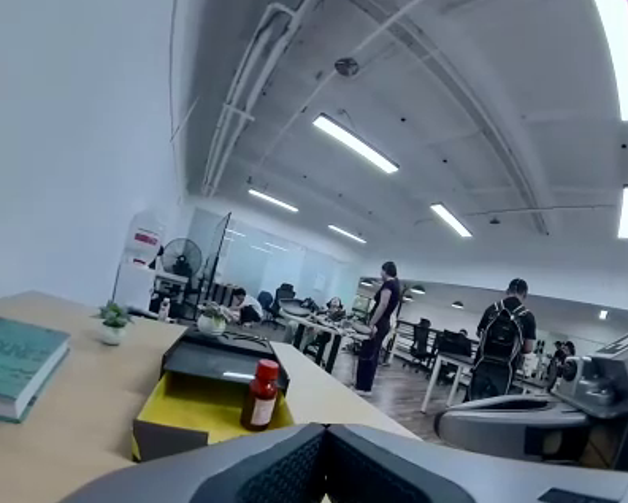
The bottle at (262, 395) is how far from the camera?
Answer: approx. 29.3 cm
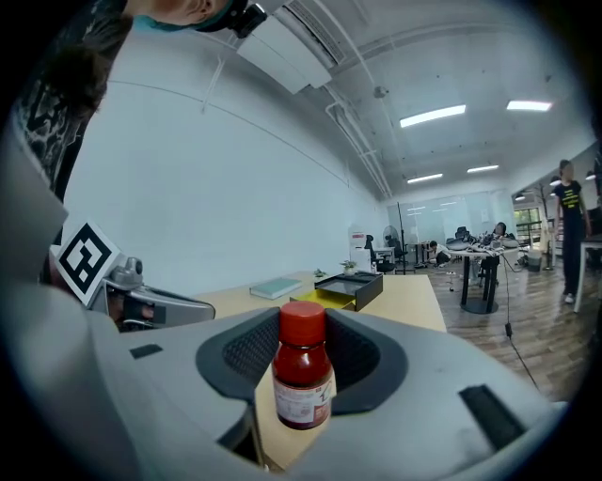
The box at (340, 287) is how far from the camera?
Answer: approx. 55.0 cm
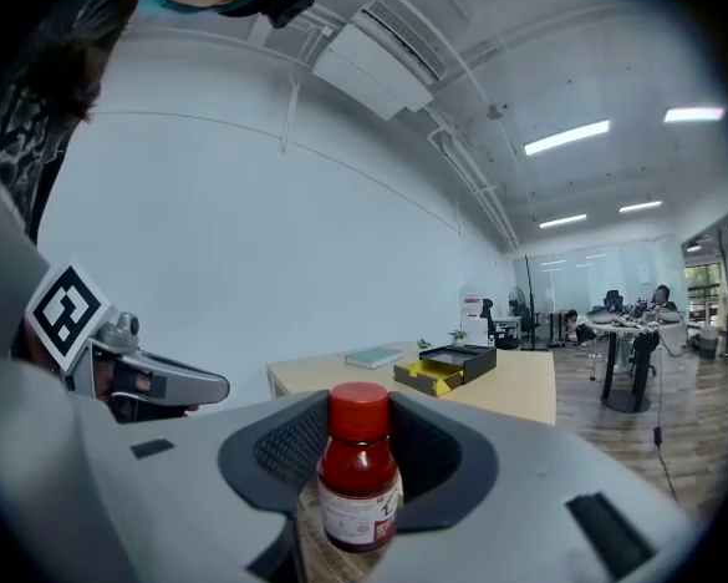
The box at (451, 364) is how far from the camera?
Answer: approx. 58.7 cm
